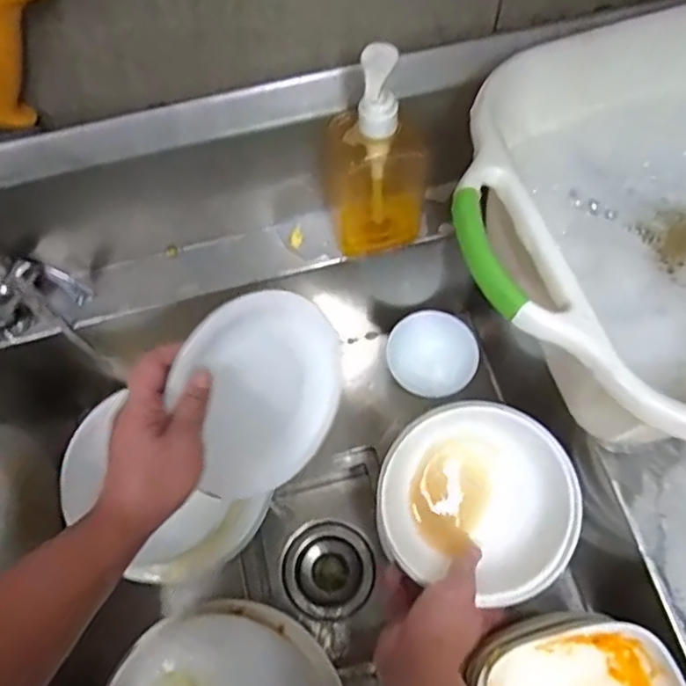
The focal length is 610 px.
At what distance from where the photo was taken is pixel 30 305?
0.60 metres

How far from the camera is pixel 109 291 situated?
0.62 metres

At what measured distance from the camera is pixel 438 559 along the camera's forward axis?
1.865 ft

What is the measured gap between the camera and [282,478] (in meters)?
0.60

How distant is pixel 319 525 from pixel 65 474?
324 millimetres

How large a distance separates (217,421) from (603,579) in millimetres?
442

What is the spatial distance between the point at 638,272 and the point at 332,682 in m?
0.50

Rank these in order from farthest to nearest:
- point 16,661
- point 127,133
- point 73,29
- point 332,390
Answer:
point 332,390 → point 127,133 → point 73,29 → point 16,661

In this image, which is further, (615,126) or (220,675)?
(220,675)

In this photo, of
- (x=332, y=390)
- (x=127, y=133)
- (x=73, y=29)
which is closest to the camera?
(x=73, y=29)

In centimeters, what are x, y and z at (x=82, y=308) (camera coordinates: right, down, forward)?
(-26.3, -3.5, 61.3)

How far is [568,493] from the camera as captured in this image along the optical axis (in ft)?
1.83

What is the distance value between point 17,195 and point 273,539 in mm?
498

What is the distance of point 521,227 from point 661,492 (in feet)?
0.89

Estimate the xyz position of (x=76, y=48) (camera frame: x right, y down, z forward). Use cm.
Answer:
(-20.0, -22.1, 45.6)

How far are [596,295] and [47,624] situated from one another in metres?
0.46

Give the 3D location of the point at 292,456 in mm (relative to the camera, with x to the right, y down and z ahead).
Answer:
(-50, 113, 601)

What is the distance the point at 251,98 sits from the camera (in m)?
0.52

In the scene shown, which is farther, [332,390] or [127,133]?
[332,390]

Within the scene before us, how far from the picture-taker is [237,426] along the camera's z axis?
569mm

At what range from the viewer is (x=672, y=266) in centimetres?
51.0

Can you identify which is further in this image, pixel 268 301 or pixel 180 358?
pixel 268 301

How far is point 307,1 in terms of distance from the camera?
46.7cm
